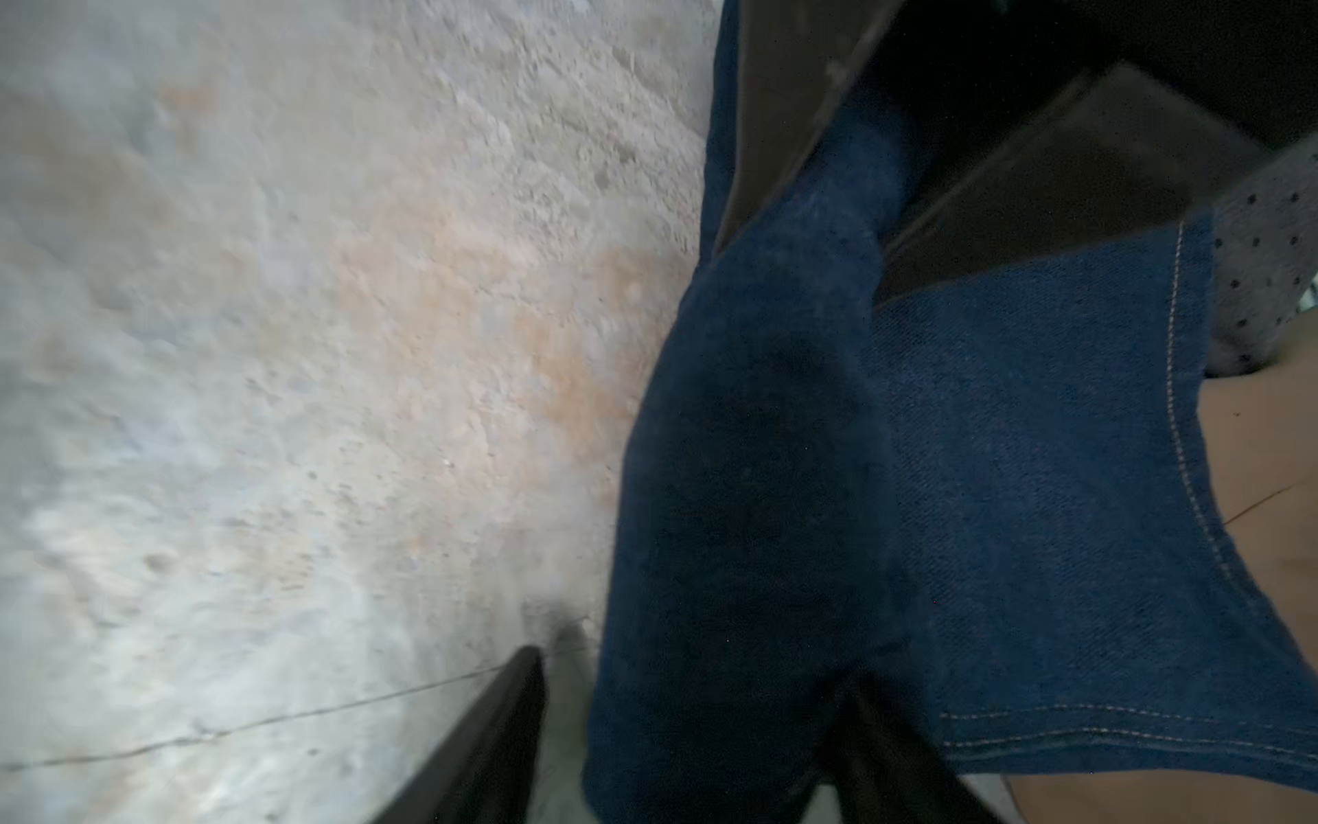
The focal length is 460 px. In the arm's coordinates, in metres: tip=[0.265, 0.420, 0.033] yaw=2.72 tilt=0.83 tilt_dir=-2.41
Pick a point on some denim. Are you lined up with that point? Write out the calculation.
Denim: pixel (917, 496)
Going straight down, the gripper lands at: (619, 647)
Gap right in the picture ≈ 0.088 m
Gap up in the picture ≈ 0.039 m
Picture right, in the arm's axes = (cos(yaw), sin(yaw)) = (cos(2.72), sin(2.72)) = (-0.912, 0.409)
Picture up, in the arm's axes = (-sin(yaw), cos(yaw)) = (-0.409, -0.912)
Move = gap right · picture right + gap up · picture up = 0.088 · (-0.912, 0.409) + 0.039 · (-0.409, -0.912) = (-0.096, 0.000) m
New position = tip + move = (0.265, 0.420) + (-0.096, 0.000) = (0.169, 0.420) m
Length of the move = √((-0.096)² + 0.000²) = 0.096 m
Lined up (within 0.02 m)? 0.096 ≥ 0.02, so no
